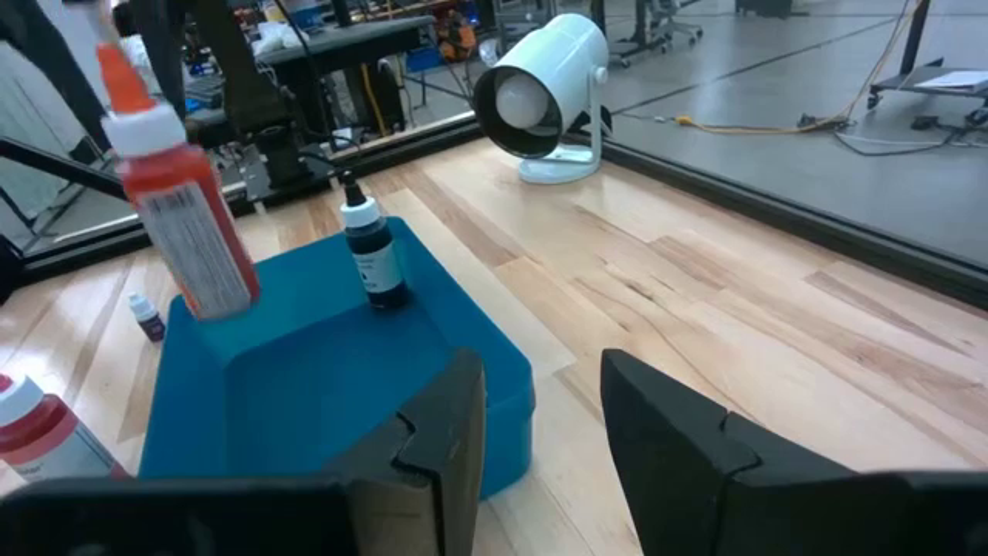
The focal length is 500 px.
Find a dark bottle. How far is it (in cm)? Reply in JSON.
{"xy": [371, 254], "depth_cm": 39.7}
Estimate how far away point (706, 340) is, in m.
0.34
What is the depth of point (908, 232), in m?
1.83
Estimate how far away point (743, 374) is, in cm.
30.7
